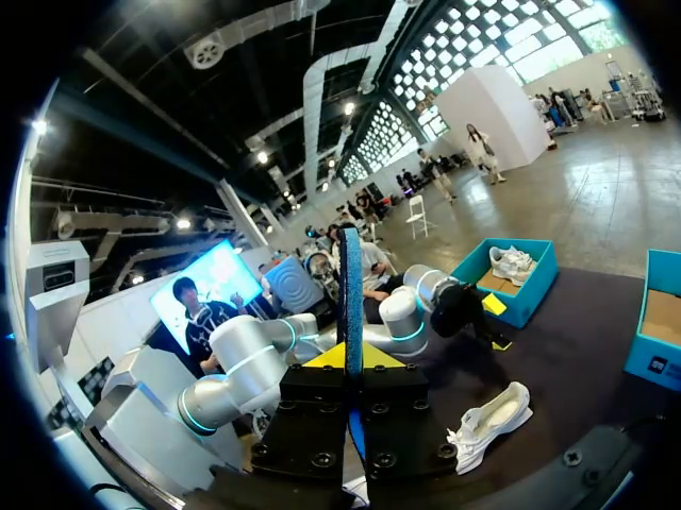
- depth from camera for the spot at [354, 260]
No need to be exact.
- 10 cm
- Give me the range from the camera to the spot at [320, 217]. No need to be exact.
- 726 cm
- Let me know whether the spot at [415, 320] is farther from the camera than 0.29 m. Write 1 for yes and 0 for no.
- 1
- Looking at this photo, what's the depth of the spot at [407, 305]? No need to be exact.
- 54 cm
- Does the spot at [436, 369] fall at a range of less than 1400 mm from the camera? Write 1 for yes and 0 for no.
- 1
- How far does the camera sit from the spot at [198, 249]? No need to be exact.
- 608 cm
